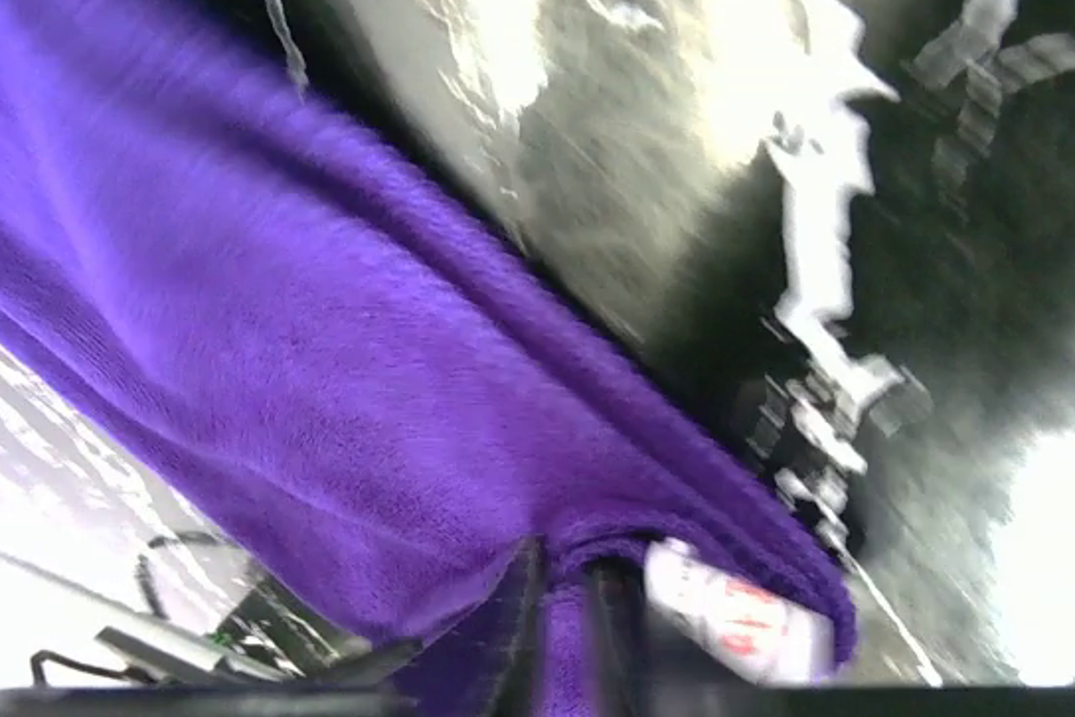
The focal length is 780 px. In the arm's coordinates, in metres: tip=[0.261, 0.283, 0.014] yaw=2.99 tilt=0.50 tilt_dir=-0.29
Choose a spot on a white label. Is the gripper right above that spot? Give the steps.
White label: at (761, 635)
Going straight down, the gripper lands at: (565, 555)
Offset right in the picture ≈ 0.039 m
Offset up in the picture ≈ 0.014 m, after correcting for the viewing angle (in raw pixels, the point is below the landing spot)
Picture right, in the arm's axes = (cos(yaw), sin(yaw)) = (cos(2.99), sin(2.99)) = (-0.989, 0.151)
Picture up, in the arm's axes = (-sin(yaw), cos(yaw)) = (-0.151, -0.989)
Move = offset right · picture right + offset up · picture up = 0.039 · (-0.989, 0.151) + 0.014 · (-0.151, -0.989) = (-0.041, -0.008) m
Goal = tip + move = (0.261, 0.283) + (-0.041, -0.008) = (0.220, 0.275) m
Distance to move = √((-0.041)² + (-0.008)²) = 0.042 m
Lined up (within 0.02 m)? 0.042 ≥ 0.02, so no
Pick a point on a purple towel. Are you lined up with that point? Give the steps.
Purple towel: at (204, 253)
Going straight down, the gripper lands at: (565, 555)
Offset right in the picture ≈ -0.067 m
Offset up in the picture ≈ 0.052 m
Picture right, in the arm's axes = (cos(yaw), sin(yaw)) = (cos(2.99), sin(2.99)) = (-0.989, 0.151)
Picture up, in the arm's axes = (-sin(yaw), cos(yaw)) = (-0.151, -0.989)
Move = offset right · picture right + offset up · picture up = -0.067 · (-0.989, 0.151) + 0.052 · (-0.151, -0.989) = (0.058, -0.062) m
Goal = tip + move = (0.261, 0.283) + (0.058, -0.062) = (0.319, 0.221) m
Distance to move = √(0.058² + (-0.062)²) = 0.085 m
Lined up (within 0.02 m)? 0.085 ≥ 0.02, so no
